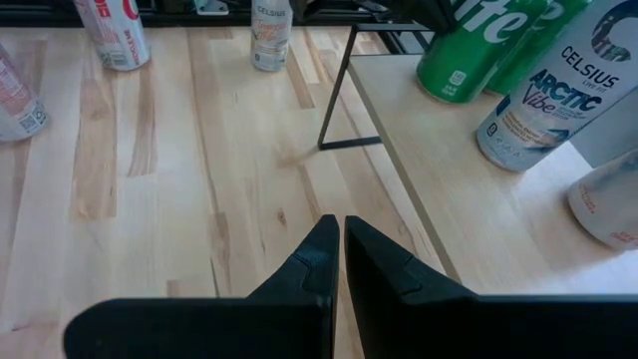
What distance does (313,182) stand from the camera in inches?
16.17

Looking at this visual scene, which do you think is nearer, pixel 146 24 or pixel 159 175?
pixel 159 175

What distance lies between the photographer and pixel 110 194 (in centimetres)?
35.2

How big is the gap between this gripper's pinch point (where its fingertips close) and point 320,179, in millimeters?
307

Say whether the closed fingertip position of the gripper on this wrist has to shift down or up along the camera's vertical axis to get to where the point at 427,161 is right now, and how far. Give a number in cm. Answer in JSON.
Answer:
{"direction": "up", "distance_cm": 3.2}

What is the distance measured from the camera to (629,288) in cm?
23.7

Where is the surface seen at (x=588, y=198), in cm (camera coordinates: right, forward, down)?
(21.0, 24.8, 1.7)

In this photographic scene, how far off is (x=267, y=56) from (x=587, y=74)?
1.278ft

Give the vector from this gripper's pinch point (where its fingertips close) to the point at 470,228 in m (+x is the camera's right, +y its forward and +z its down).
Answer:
(0.103, 0.131, 0.020)

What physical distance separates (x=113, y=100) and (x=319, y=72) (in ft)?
0.985

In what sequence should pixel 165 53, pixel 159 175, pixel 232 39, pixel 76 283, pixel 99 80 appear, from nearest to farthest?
1. pixel 76 283
2. pixel 159 175
3. pixel 99 80
4. pixel 165 53
5. pixel 232 39

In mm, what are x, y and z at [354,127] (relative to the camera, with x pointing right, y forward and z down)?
(55, 477, -73)

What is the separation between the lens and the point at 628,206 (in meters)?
0.225

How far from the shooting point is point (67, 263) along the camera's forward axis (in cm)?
30.7

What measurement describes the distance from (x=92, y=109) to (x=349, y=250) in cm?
44.4

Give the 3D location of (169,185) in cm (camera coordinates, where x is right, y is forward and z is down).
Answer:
(-16.9, 37.1, 1.0)

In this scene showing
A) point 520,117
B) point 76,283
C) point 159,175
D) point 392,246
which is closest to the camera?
point 392,246

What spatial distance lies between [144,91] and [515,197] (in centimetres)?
45.5

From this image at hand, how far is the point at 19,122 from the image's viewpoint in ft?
1.134

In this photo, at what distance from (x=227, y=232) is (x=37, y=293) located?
17.3cm

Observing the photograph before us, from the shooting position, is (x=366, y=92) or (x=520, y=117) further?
(x=366, y=92)

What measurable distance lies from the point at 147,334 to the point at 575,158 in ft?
1.254

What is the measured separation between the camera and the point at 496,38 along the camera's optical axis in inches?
9.72

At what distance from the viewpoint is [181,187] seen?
373 mm

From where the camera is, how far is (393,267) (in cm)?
6.9

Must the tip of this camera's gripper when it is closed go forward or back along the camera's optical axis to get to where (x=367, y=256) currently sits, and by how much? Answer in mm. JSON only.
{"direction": "back", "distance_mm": 33}

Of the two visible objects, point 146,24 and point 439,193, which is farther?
point 146,24
